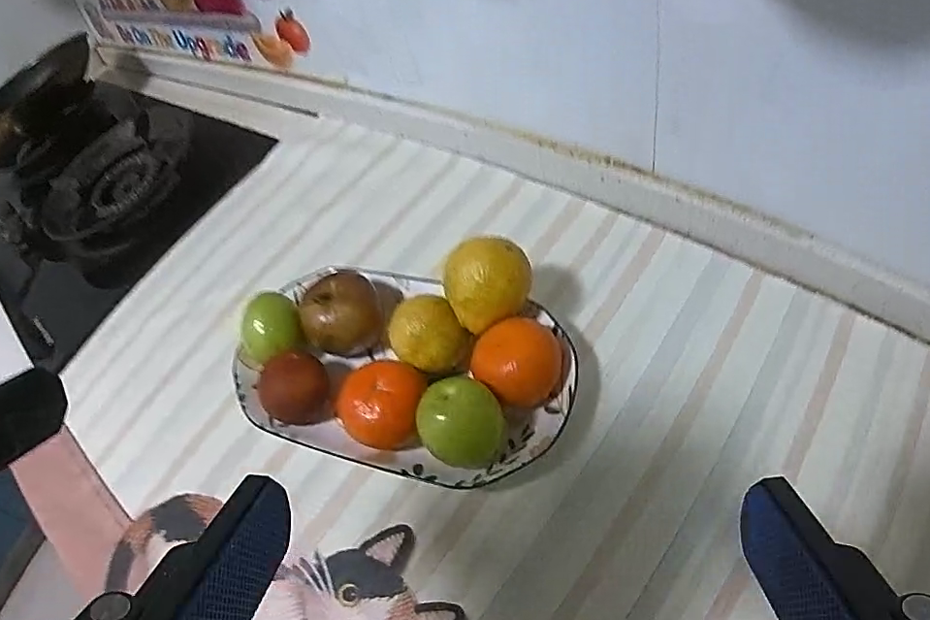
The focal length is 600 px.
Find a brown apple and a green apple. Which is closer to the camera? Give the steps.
Brown apple: pixel (341, 311), depth ≈ 42.7 cm
Green apple: pixel (460, 421), depth ≈ 36.4 cm
Compare the depths: 36.4 < 42.7
Closer to the camera: green apple
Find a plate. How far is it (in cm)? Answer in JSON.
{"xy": [529, 430], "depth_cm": 40.6}
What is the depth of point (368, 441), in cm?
38.9
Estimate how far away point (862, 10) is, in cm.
27.3
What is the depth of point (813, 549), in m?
0.085
